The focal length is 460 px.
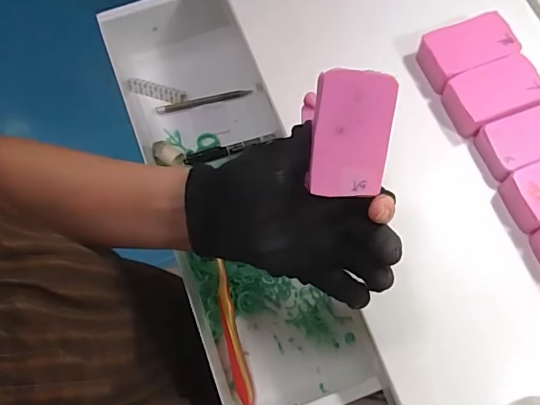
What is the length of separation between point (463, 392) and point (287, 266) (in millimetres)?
149

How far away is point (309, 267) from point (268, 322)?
157 mm

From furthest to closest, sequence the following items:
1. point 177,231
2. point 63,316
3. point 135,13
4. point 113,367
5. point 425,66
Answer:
point 135,13 > point 425,66 > point 177,231 > point 113,367 > point 63,316

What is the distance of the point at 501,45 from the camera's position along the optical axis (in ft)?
1.27

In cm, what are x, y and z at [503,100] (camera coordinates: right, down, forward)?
(18.3, -7.8, 36.4)

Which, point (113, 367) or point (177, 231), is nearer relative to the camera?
point (113, 367)

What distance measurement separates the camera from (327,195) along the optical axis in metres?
0.28

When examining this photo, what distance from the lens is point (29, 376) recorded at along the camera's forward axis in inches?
8.19

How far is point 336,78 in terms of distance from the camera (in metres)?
0.26

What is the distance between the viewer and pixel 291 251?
29.4 centimetres

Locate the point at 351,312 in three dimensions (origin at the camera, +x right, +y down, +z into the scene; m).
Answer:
(0.078, 0.105, 0.425)

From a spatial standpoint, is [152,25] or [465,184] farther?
[152,25]

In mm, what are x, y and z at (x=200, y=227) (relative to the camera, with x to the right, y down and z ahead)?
(-44, 17, 300)

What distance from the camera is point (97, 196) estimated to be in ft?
1.05

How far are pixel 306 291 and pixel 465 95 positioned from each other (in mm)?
222

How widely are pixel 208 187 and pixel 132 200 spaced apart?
5.7 centimetres

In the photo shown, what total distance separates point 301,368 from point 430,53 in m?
0.29

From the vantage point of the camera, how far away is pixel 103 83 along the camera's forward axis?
68.97 inches

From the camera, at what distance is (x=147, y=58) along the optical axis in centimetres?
56.7

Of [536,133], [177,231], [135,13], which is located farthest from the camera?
[135,13]

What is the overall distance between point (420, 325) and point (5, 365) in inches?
9.99

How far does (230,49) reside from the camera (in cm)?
55.7

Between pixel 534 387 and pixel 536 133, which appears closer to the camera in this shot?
pixel 534 387
